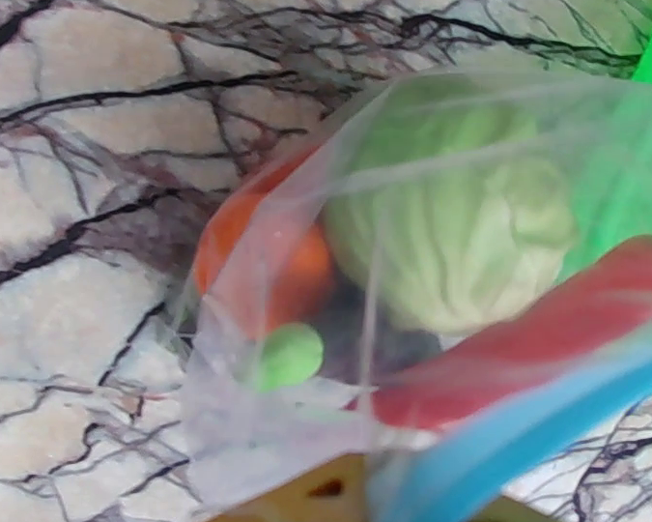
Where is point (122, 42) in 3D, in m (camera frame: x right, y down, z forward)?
(-0.111, -0.112, 0.318)

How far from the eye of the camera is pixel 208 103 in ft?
1.10

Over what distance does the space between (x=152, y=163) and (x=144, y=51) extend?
60mm

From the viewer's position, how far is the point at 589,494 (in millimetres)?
429

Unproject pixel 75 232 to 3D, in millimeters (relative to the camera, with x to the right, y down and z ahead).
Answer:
(-130, -11, 317)

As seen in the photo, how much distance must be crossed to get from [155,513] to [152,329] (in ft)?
0.36

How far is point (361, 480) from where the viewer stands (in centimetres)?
8.3

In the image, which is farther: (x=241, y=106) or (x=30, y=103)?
(x=241, y=106)

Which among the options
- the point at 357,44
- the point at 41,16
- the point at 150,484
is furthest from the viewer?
the point at 357,44

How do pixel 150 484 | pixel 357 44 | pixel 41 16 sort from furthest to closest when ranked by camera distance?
pixel 357 44 → pixel 150 484 → pixel 41 16

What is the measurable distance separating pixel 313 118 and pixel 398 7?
8.9 cm

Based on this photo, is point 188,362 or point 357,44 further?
point 357,44

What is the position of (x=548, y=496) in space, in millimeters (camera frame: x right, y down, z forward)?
(152, 173, 417)

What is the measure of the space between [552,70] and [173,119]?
0.820 ft

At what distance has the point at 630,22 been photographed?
0.42m

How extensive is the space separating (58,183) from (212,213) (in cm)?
8.4

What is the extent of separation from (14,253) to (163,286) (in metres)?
0.08

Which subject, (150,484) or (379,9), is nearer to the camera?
(150,484)

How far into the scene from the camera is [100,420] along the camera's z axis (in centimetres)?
32.4

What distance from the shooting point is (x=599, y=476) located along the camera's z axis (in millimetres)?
431

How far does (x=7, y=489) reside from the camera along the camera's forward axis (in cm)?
30.8

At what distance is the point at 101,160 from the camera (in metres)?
0.32

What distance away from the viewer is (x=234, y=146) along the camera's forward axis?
1.115 feet
